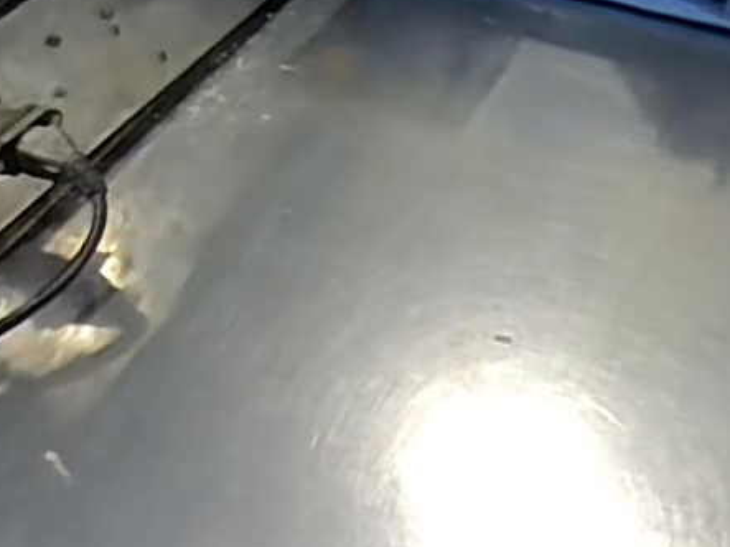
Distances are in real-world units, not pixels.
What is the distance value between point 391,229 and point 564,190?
93 millimetres

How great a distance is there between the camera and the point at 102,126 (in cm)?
55.9

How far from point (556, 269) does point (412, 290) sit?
7.0 cm

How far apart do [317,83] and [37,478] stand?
0.287 metres

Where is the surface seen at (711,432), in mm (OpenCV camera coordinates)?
(143, 65, 450)

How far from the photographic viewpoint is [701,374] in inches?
18.53

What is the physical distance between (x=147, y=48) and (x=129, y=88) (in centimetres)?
2.4

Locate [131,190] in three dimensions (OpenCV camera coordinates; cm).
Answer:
(-12.4, -4.5, 55.1)

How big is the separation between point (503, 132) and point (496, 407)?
185mm

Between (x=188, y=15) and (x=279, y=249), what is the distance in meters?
0.202

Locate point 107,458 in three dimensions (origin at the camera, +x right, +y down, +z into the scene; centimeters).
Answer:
(-10.7, 7.6, 44.1)

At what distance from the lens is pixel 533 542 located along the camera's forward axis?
409mm

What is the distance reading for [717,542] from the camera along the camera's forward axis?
41.2cm

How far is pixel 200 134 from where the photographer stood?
585mm

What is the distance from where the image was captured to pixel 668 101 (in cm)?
59.6

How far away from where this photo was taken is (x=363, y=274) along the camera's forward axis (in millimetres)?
500

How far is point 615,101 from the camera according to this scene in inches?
23.41

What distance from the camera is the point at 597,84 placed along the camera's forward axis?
1.993ft
